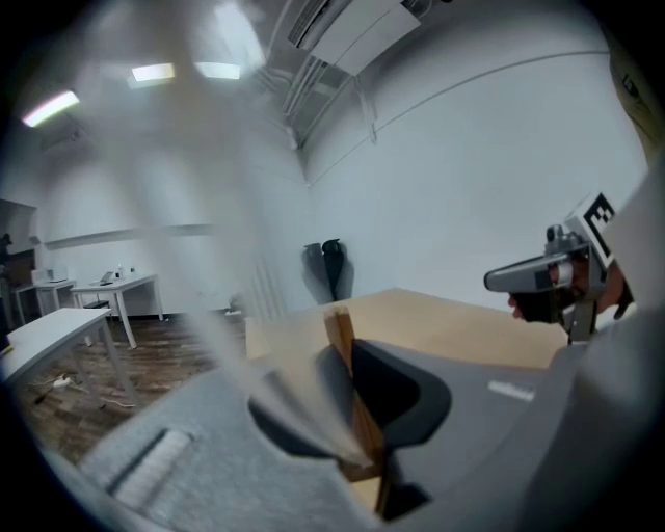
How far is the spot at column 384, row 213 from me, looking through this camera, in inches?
I'd estimate 45.8 in.

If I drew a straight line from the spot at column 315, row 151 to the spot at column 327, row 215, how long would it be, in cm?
Straight line: 113.9 cm.

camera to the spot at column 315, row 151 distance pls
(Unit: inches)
Close to 81.1 in.

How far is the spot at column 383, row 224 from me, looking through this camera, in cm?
Somewhere near 118.2 cm.

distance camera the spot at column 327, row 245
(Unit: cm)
That's 169.7 cm.

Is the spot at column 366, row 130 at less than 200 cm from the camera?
yes

